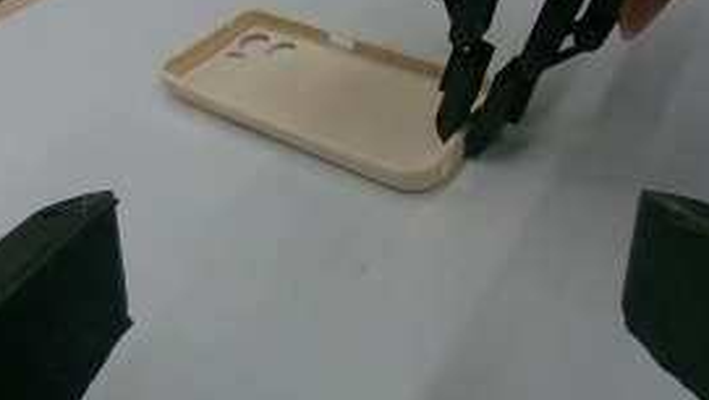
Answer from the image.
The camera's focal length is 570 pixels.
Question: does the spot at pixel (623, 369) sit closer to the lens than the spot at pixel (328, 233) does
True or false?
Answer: true

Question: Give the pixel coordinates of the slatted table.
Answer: I can't spot any slatted table.

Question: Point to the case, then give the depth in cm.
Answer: (325, 98), 28.9 centimetres

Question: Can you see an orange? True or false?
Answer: false

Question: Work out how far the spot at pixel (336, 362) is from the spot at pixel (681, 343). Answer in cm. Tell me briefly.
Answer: Just about 11.6 centimetres.

